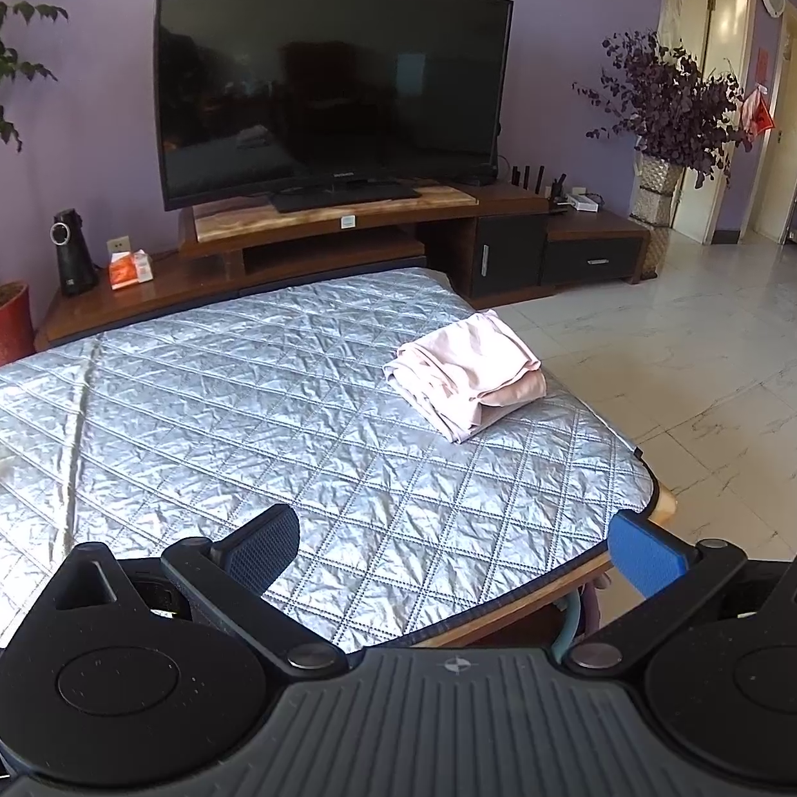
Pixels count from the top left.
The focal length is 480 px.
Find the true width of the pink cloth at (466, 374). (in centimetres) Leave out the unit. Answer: 15.9
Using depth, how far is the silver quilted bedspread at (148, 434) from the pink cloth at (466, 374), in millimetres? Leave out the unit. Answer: 411
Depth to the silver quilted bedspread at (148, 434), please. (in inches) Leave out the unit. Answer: 20.4
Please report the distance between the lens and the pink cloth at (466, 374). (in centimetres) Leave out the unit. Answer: 56.8
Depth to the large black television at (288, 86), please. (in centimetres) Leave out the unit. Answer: 106.6
